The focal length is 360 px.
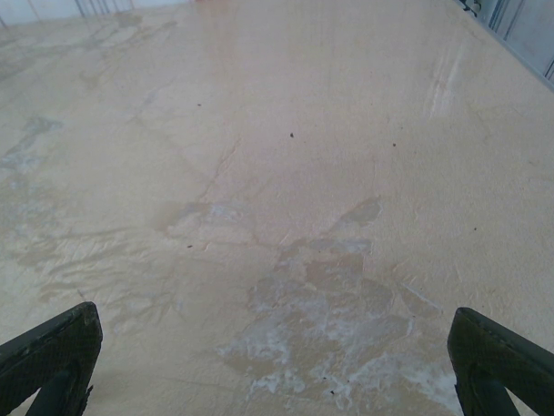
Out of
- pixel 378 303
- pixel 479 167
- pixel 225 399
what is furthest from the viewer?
pixel 479 167

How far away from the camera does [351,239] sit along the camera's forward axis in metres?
0.189

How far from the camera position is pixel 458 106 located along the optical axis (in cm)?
25.2

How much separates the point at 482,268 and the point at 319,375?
9.5cm

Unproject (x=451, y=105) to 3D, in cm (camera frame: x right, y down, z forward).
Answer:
(12.4, -7.3, 25.3)

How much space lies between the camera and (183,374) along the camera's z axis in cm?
15.2

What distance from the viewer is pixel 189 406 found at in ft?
0.472

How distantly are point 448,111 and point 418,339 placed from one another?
0.166 metres

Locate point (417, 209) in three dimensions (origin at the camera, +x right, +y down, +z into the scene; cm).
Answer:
(7.7, 0.1, 19.9)

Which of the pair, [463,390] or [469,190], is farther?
[469,190]

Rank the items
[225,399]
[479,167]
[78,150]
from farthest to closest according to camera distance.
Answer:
1. [78,150]
2. [479,167]
3. [225,399]

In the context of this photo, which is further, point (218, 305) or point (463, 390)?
point (218, 305)

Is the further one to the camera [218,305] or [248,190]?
[248,190]

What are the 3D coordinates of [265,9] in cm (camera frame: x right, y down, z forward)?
(-1.2, -20.6, 36.7)

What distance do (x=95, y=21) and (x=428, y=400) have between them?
1.453 feet

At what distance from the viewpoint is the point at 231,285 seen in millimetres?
176

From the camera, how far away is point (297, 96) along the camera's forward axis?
27.0 cm

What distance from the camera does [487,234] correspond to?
0.186 metres

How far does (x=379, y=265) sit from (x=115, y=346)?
0.130 metres

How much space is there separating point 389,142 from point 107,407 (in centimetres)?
20.8

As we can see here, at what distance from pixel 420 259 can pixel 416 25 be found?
250 millimetres

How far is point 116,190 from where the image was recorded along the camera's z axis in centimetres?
22.0

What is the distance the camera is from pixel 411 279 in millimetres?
173
